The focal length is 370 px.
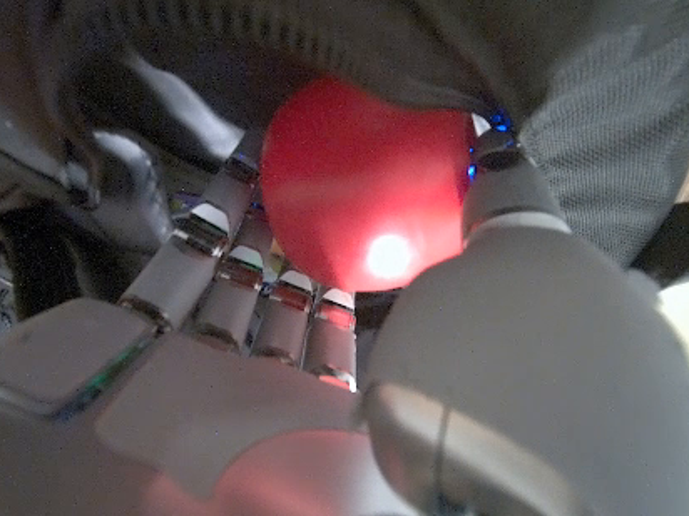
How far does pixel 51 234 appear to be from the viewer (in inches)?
5.84

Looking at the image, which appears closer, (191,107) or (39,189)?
(39,189)

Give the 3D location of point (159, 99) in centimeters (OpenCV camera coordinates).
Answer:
(-7.8, -6.1, 14.9)

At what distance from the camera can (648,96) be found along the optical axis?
0.107m

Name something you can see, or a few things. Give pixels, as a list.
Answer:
- red ball (368, 184)

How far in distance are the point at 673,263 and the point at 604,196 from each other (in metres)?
0.047

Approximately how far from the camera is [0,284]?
0.180 metres

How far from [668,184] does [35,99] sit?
0.194 metres

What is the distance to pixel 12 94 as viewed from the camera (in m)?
0.083

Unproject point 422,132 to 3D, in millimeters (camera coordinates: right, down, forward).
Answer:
(20, -30, 101)

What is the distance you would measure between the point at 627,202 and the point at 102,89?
204 mm

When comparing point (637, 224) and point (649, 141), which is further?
point (637, 224)

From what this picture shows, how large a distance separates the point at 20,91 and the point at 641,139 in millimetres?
171

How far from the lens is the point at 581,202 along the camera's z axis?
0.143m

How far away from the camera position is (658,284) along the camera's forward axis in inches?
6.48

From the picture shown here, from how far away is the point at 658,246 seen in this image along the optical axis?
0.167 metres

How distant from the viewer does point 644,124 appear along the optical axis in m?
0.118
